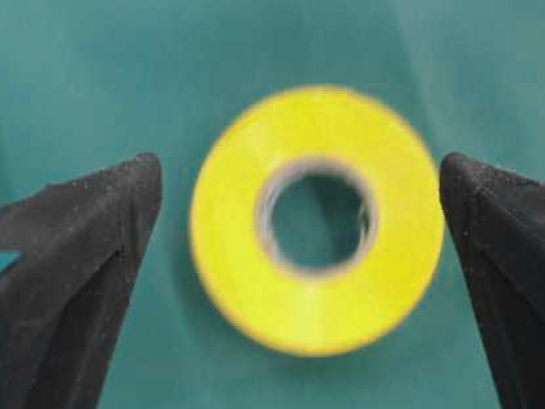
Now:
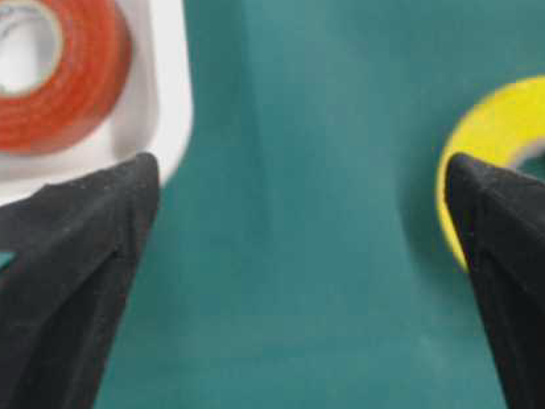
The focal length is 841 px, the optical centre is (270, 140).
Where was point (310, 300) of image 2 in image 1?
hidden
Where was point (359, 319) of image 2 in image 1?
[137, 376]
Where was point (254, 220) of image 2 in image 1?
hidden
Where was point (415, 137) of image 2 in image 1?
[173, 174]
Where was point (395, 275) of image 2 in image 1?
[169, 322]
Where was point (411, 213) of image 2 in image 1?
[178, 254]
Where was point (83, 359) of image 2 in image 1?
on the gripper
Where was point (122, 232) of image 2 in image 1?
on the gripper
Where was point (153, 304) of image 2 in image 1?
out of view
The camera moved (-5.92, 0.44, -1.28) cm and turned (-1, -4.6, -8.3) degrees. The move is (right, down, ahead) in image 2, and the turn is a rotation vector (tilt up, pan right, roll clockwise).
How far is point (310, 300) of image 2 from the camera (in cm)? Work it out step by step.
Match in image 1: hidden, so can't triangulate
Depth ~ 28.2 cm
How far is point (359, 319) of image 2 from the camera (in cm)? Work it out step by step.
Match in image 1: (137, 376)
Lens distortion: small
Corrected for the turn = (137, 376) rotated by (1, 4.6, 8.3) degrees = (175, 341)
Shift in x = 175 - 359 = -184 px
Pixels from centre = 175 - 270 = -95 px
Depth = (focal length * move right - pixels from centre * move ahead) / shift = (841 * (-5.92) - (-95) * (-1.28)) / (-184) = (-4978.72 - 121.6) / (-184) = -5100.32 / (-184) = 27.7 cm
